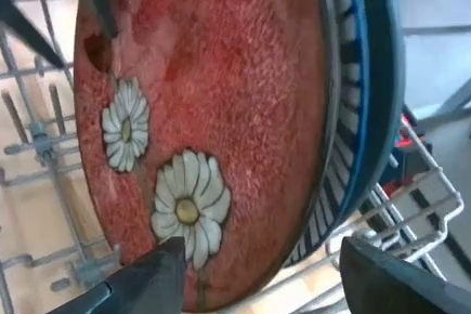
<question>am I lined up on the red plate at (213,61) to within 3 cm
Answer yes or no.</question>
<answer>No.</answer>
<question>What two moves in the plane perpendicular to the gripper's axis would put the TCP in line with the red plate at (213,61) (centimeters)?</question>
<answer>It's 2.4 cm to the left and 5.5 cm up.</answer>
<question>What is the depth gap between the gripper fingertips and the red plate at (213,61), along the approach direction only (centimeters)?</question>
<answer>Something like 7.5 cm.</answer>
